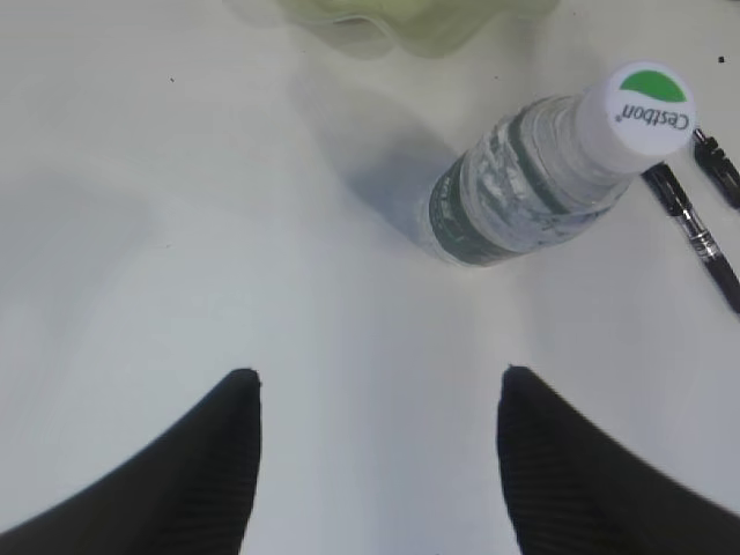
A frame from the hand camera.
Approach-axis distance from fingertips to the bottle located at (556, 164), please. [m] 0.094 m.
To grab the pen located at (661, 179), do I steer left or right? Right.
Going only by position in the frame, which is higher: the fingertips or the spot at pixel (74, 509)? The fingertips.
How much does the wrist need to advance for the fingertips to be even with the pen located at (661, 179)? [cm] 25.2 cm.
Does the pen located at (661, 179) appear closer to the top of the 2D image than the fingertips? Yes.
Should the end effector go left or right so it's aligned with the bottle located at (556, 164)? Right.
